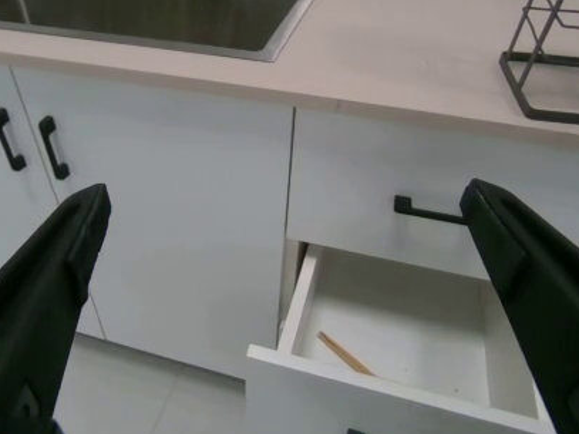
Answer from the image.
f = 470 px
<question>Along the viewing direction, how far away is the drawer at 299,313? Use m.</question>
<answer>0.627</answer>
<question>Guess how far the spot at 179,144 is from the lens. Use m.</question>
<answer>0.607</answer>
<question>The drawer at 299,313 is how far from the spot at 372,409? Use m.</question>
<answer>0.153</answer>
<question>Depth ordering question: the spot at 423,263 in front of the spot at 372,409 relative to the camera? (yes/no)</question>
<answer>no</answer>
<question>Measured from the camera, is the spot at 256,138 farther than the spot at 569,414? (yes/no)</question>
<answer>yes</answer>
